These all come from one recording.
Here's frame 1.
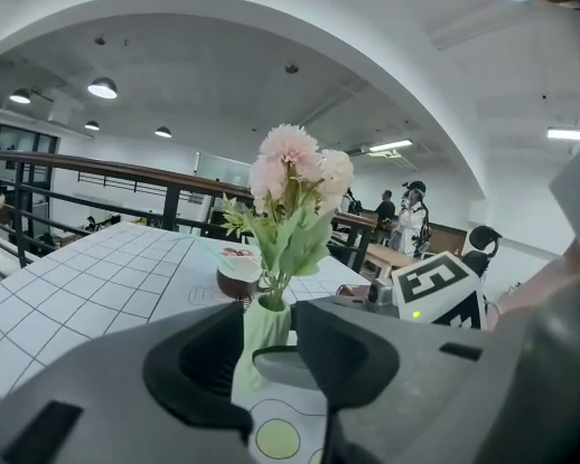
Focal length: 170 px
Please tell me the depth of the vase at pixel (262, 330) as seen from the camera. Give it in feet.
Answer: 0.5 feet.
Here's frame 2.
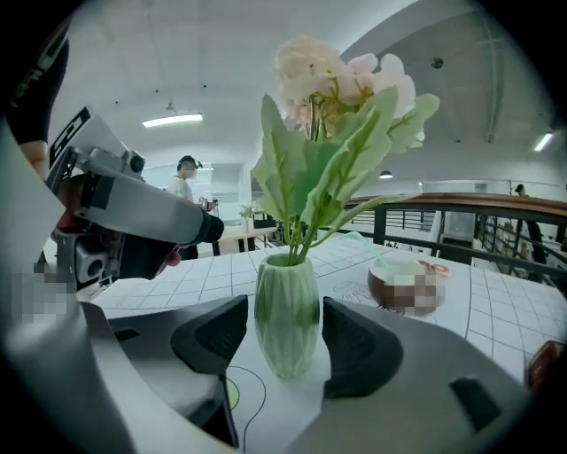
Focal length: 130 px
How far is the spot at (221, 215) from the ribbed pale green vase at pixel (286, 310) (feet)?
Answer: 13.4 feet.
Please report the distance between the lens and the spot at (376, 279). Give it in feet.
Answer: 0.6 feet.
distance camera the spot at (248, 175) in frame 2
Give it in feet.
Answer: 11.4 feet.
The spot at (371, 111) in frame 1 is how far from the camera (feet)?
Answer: 10.0 feet.
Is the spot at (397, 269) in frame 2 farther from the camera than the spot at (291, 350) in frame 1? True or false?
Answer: True.
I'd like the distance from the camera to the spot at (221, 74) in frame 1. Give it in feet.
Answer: 7.9 feet.
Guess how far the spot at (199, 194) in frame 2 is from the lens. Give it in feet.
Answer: 10.5 feet.
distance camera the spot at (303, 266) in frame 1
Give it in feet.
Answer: 0.5 feet.
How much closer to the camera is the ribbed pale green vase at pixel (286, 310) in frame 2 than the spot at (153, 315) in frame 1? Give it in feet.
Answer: 0.4 feet.
